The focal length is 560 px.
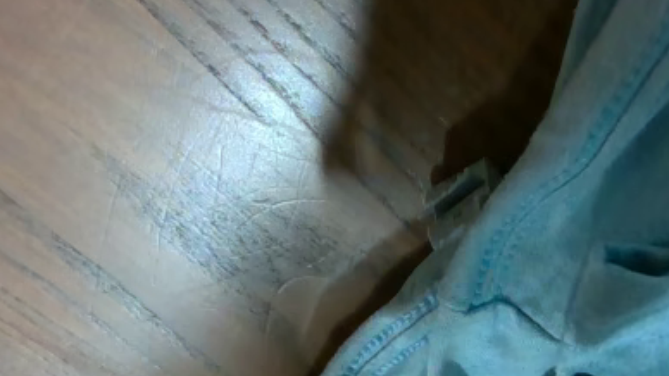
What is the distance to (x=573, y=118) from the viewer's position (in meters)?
0.105

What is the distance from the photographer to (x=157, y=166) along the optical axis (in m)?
0.150

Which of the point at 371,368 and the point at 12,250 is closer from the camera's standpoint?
the point at 371,368

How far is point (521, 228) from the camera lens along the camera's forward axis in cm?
11.5

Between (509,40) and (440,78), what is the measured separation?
17 mm

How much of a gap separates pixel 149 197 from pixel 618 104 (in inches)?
4.61

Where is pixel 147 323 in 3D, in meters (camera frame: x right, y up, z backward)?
(-0.058, -0.042, -0.174)

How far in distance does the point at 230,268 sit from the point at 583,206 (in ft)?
0.311

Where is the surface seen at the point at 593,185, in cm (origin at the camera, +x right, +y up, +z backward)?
(5.5, 0.1, -11.6)

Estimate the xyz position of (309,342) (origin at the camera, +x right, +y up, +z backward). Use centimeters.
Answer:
(-0.7, -4.6, -16.6)

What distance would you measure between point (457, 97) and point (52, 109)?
10.3cm

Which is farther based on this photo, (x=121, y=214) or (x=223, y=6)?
(x=121, y=214)

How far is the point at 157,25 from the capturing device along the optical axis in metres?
0.134

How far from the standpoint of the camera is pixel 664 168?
0.379ft

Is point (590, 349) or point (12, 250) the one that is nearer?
point (590, 349)

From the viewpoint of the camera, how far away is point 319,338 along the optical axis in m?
0.165

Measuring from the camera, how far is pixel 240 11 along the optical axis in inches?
5.09

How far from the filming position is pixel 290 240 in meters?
0.152

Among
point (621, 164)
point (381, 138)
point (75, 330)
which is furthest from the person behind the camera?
point (75, 330)

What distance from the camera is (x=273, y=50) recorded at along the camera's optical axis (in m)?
0.132

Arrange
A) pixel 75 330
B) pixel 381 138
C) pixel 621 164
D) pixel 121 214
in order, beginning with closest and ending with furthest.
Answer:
1. pixel 621 164
2. pixel 381 138
3. pixel 121 214
4. pixel 75 330

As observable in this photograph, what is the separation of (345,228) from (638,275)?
71mm

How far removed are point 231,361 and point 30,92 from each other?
0.312 ft
